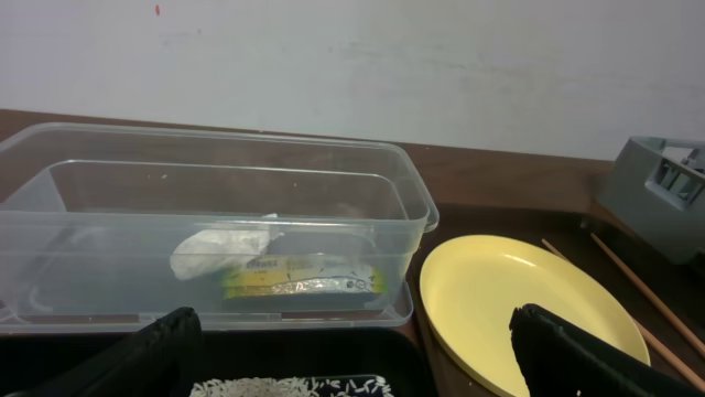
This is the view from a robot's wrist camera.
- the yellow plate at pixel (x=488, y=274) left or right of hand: Right.
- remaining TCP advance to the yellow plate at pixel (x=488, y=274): 218 mm.
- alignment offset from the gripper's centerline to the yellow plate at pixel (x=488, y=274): 134 mm right and 152 mm down.
